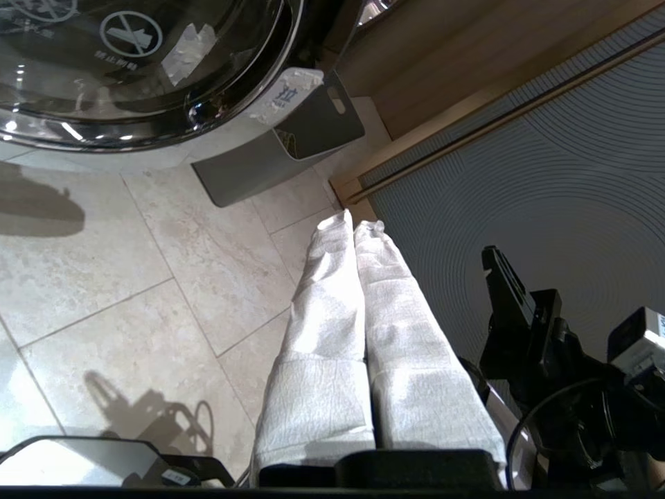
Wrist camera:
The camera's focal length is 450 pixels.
Tell me: the tiled floor @ (74, 276) or the spot at pixel (61, 470), which is nearer the camera?
A) the tiled floor @ (74, 276) B) the spot at pixel (61, 470)
Answer:
B
The spot at pixel (456, 149) is less than 0.6 metres from camera, true?
A) No B) Yes
Answer:
A
which is deeper the spot at pixel (233, 236) or the spot at pixel (299, 190)
A) the spot at pixel (233, 236) B) the spot at pixel (299, 190)
Answer:
B
Is it the case that the spot at pixel (258, 373) lies farther from the camera than the spot at pixel (6, 274)?
A) Yes B) No
Answer:
A
Please compute the straight-line distance between the tiled floor @ (74, 276) and the spot at pixel (299, 190).
A) 0.767 metres B) 1.235 metres C) 3.202 metres D) 1.989 metres
Answer:
A
Is the spot at pixel (385, 186) more than 0.9 metres from where the picture was taken?
A) No B) Yes
Answer:
B
Work out how far the spot at pixel (456, 149) is from the spot at pixel (61, 470).
A) 2.159 metres B) 1.182 metres
Answer:
B
Measure the spot at pixel (258, 373) to the spot at pixel (6, 274), straight line.
A) 1.208 metres B) 0.131 metres C) 0.274 metres D) 0.575 metres
Answer:
D
